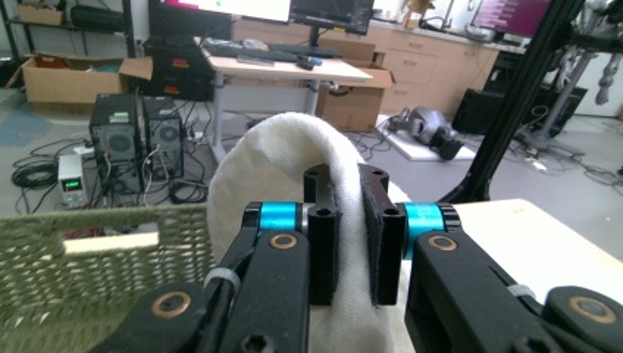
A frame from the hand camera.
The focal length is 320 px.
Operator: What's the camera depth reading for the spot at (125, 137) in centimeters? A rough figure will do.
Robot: roughly 136 cm
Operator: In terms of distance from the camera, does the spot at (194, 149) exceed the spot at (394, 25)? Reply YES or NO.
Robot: NO
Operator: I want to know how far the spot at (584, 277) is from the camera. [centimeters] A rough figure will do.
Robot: roughly 52 cm
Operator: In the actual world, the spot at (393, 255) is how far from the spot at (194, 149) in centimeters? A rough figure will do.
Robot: roughly 204 cm
